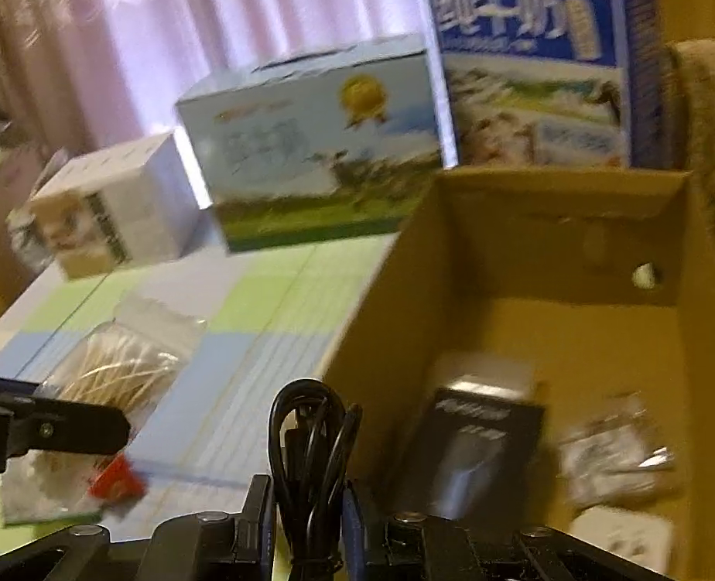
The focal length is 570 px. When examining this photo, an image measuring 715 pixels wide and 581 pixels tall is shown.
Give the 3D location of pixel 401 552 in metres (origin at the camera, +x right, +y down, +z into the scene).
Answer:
(0.008, 0.044, 0.090)

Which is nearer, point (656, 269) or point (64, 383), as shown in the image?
point (64, 383)

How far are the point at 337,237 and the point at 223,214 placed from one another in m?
0.135

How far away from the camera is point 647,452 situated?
323 millimetres

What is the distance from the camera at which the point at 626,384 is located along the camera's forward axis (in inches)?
15.99

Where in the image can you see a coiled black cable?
(313, 468)

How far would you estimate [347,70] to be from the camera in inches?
21.56

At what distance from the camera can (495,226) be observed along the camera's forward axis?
0.480 m

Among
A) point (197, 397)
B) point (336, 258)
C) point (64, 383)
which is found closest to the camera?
point (64, 383)

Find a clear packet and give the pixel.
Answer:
(615, 445)

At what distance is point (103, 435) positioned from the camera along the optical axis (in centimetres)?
18.6

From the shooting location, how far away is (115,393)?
0.203 metres

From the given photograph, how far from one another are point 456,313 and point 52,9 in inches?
66.31

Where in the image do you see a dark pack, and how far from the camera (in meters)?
[472,445], 0.338 meters

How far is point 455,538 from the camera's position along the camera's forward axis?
0.282 ft

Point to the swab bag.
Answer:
(120, 360)

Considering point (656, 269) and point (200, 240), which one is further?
point (200, 240)

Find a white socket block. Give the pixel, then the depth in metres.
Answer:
[623,534], 0.276 metres

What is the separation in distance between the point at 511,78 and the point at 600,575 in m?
0.541

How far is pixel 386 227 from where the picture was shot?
65.1 centimetres

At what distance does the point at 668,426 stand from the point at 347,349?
0.242 meters

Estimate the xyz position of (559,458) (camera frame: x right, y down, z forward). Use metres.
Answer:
(0.137, 0.109, 0.360)
